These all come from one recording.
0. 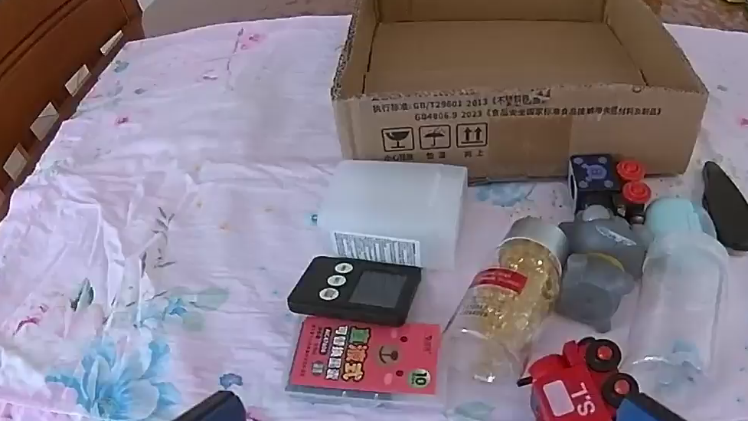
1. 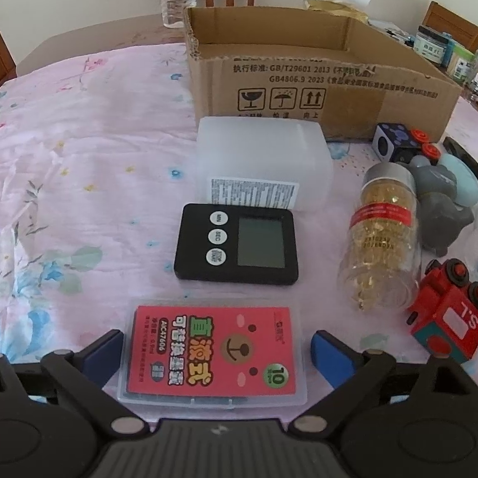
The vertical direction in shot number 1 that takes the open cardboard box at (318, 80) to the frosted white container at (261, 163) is down.
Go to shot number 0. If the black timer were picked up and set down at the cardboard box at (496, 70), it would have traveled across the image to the right.
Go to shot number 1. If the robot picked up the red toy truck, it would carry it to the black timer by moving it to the left in the frame.
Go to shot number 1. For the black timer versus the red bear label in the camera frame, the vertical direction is up.
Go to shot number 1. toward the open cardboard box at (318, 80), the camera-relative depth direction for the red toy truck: farther
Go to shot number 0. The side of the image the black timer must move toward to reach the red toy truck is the right.
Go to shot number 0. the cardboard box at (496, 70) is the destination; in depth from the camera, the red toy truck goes farther
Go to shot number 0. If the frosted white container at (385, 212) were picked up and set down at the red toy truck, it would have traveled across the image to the right.
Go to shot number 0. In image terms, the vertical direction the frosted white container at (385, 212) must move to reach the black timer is down.
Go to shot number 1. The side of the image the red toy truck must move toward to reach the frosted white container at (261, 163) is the left.
